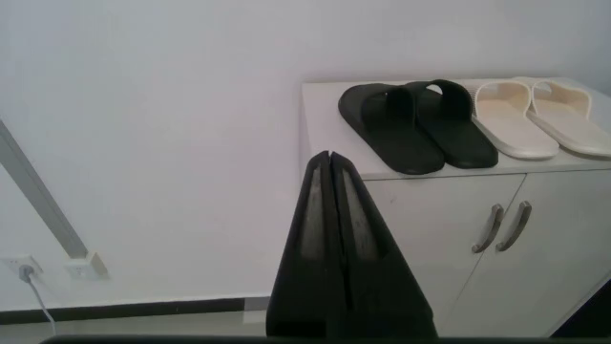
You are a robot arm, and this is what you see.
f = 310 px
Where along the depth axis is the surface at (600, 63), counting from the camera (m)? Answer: 0.542m
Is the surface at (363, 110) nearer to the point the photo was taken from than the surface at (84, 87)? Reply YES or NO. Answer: YES
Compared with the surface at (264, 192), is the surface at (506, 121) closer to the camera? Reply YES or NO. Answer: YES
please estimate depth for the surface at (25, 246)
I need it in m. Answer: 0.652m
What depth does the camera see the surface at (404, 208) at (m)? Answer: 0.331m
